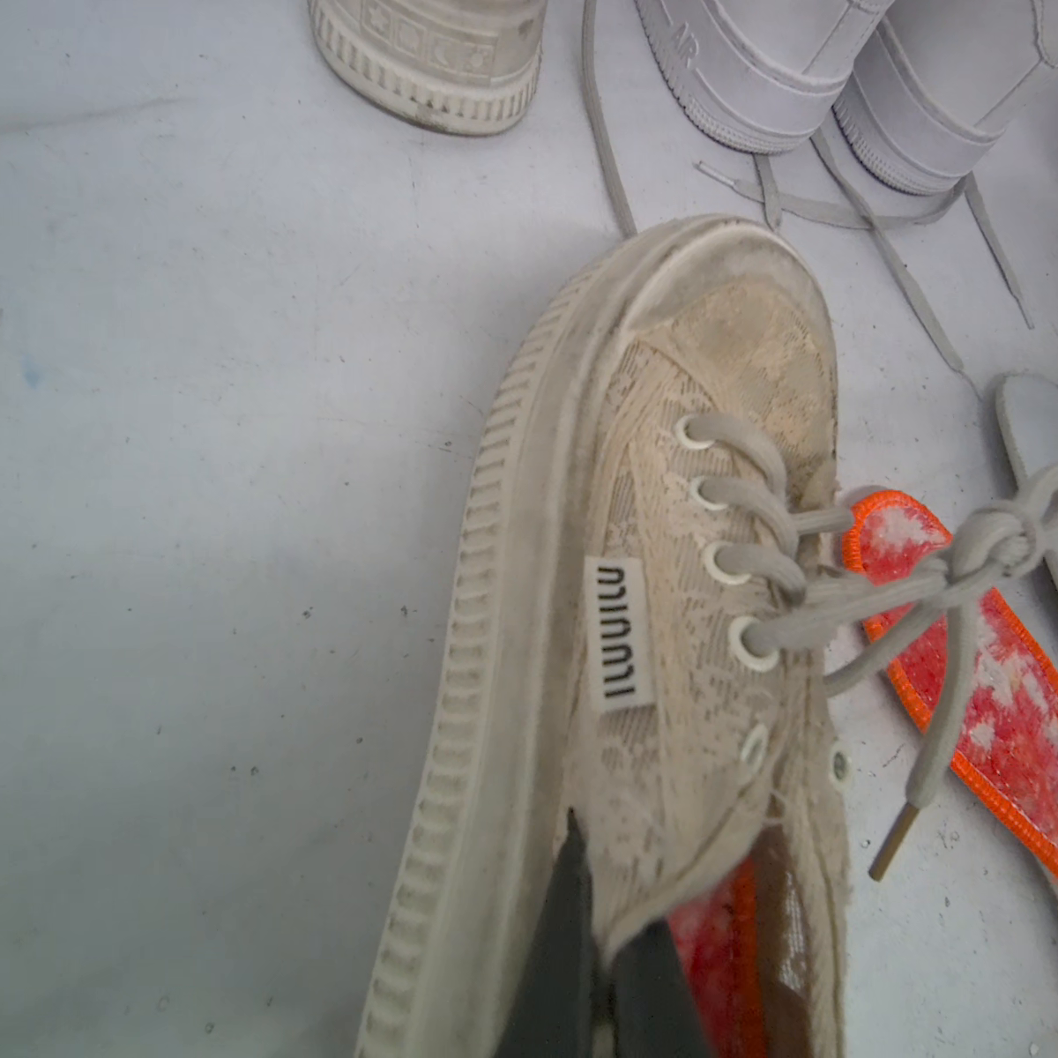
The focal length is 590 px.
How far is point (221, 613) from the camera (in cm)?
14.4
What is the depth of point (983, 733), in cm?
20.9
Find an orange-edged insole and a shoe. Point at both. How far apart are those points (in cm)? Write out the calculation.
Orange-edged insole: pixel (1031, 762), depth ≈ 21.2 cm
Shoe: pixel (443, 60), depth ≈ 19.4 cm
Gap across the image ≈ 30.2 cm
Depth gap = 21.2 - 19.4 = 1.8 cm
Total distance = √(gap across the image² + depth gap²) = √(30.2² + 1.8²) = 30.3 cm
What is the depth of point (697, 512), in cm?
10.9
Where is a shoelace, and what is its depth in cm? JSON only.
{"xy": [1007, 538], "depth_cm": 10.6}
